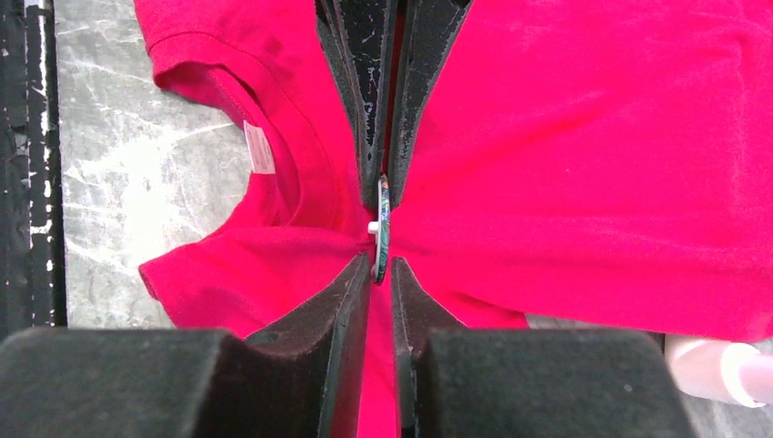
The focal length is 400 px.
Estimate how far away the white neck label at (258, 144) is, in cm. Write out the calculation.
Real size ≈ 2.8 cm
Endpoints: (255, 126), (264, 174)
Apparent size = √((264 − 255)² + (174 − 126)²) = 49 px
Distance from the camera = focal length × real size ÷ apparent size = 400 × 2.8 ÷ 49 = 22.9 cm
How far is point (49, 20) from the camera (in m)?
0.239
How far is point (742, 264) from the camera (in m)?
0.240
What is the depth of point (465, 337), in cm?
3.4
